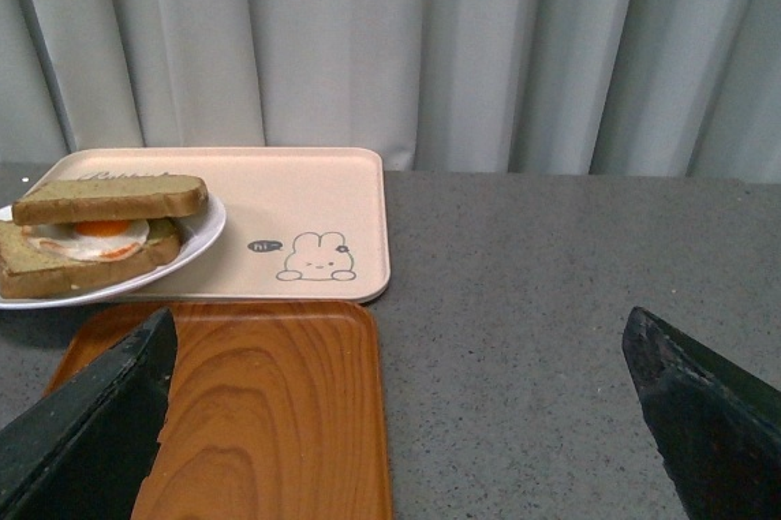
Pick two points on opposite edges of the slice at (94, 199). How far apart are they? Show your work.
Real size ≈ 14.8 cm
Endpoints: (12, 204), (206, 194)
Size in pixels = √((206 − 12)² + (204 − 194)²) = 194 px
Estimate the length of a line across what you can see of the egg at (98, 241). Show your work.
Real size ≈ 8.8 cm
Endpoints: (32, 244), (145, 239)
Size in pixels = √((145 − 32)² + (244 − 239)²) = 113 px
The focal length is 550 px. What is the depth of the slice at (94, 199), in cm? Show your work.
Depth = focal length × real size / size in pixels = 550 × 14.8 / 194 = 42.0 cm
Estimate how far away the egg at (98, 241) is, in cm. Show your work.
Depth = focal length × real size / size in pixels = 550 × 8.8 / 113 = 42.8 cm
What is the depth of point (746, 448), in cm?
7.3
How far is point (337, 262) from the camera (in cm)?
48.8
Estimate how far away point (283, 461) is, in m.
0.32
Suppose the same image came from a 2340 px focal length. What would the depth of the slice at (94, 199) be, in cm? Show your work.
Depth = focal length × real size / size in pixels = 2340 × 14.8 / 194 = 178.5 cm
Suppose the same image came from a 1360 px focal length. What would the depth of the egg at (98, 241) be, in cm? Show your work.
Depth = focal length × real size / size in pixels = 1360 × 8.8 / 113 = 105.9 cm
